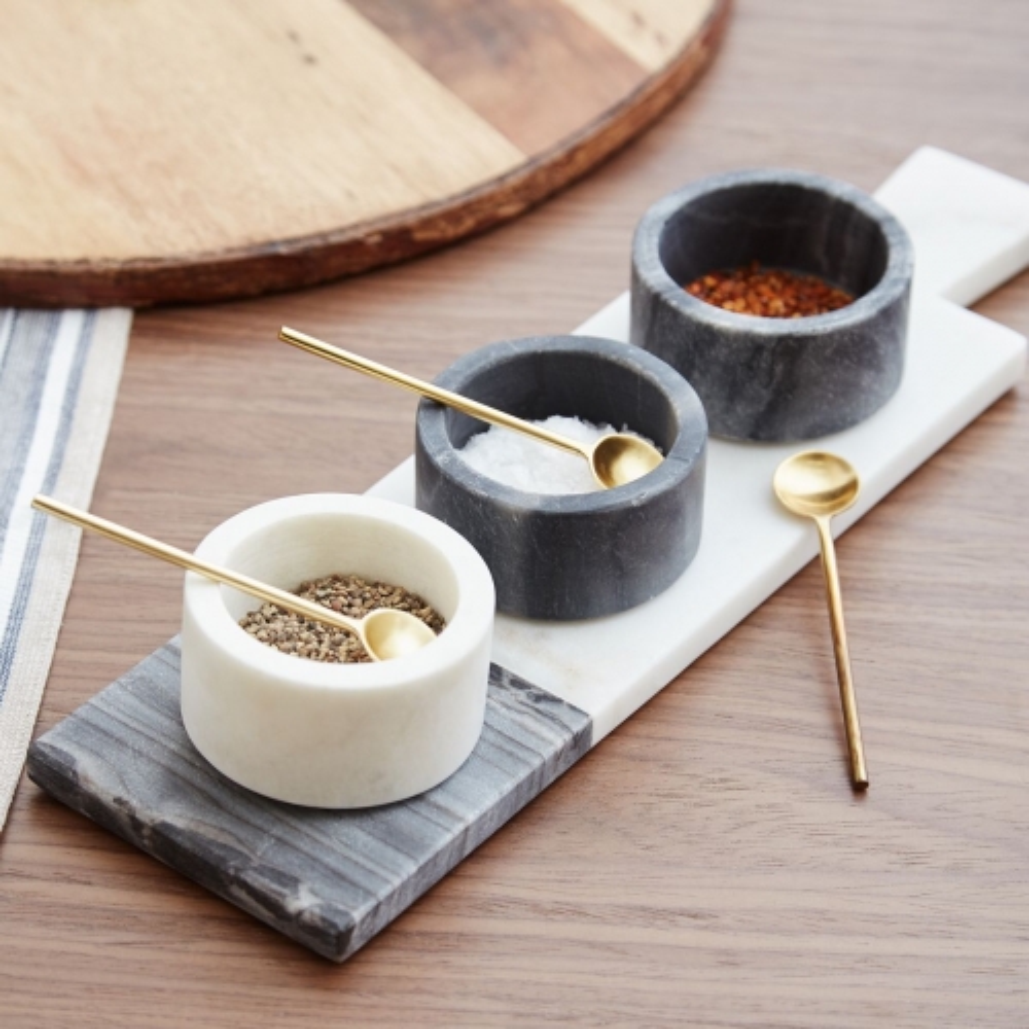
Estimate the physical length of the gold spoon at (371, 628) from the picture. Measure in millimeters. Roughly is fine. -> Approximately 93 mm.
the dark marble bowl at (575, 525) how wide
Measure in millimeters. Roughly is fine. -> I'd estimate 73 mm.
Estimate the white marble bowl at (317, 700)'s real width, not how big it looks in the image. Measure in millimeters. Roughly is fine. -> About 71 mm.
